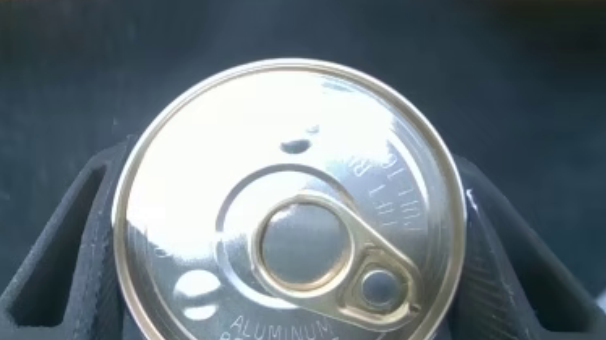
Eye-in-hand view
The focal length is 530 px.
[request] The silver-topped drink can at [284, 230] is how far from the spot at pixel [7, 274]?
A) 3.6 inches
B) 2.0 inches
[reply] A)
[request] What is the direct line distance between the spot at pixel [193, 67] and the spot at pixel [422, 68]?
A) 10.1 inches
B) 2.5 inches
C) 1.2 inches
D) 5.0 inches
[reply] B)
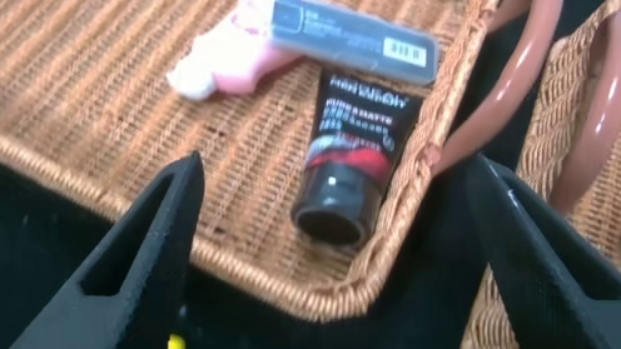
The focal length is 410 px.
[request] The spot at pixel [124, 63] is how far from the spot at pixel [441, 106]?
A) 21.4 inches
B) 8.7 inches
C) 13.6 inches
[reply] B)
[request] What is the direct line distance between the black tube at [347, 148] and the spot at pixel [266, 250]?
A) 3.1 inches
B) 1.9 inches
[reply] A)
